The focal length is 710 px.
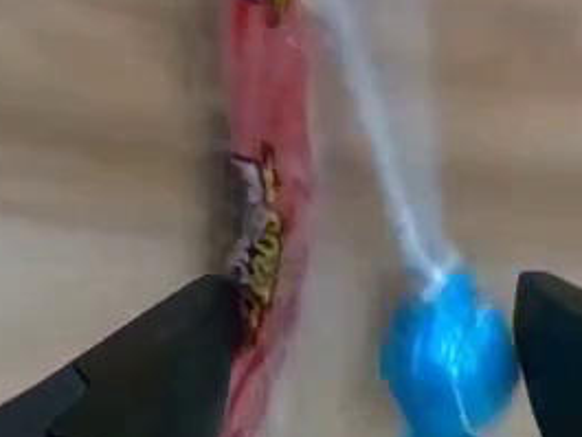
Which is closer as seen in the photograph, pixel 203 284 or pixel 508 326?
pixel 203 284

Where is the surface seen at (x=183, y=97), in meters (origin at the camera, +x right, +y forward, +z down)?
(-0.016, 0.104, -0.018)

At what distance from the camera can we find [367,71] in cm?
10.4

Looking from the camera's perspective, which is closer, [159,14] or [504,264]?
[159,14]

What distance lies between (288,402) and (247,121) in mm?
56

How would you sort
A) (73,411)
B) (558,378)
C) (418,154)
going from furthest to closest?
(418,154), (558,378), (73,411)

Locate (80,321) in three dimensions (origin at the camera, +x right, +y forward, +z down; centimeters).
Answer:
(-3.5, 12.1, 1.7)

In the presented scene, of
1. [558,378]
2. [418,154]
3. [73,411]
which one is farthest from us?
[418,154]

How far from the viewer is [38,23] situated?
98mm

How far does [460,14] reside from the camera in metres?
0.101

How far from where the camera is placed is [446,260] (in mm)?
120

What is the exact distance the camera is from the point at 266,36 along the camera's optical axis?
9.8 centimetres

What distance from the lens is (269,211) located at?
0.109 m

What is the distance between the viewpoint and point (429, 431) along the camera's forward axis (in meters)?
0.118

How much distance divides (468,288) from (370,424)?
0.036 m

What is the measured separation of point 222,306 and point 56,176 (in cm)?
3.4

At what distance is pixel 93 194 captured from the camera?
4.35 inches

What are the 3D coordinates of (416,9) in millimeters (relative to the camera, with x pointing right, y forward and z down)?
(18, 101, -30)

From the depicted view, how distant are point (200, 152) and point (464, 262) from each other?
0.048 meters

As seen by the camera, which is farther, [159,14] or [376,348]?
[376,348]

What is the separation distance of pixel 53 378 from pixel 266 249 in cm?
4.6

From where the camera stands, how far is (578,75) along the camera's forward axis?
10.7cm

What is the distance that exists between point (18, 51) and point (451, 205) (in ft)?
0.228
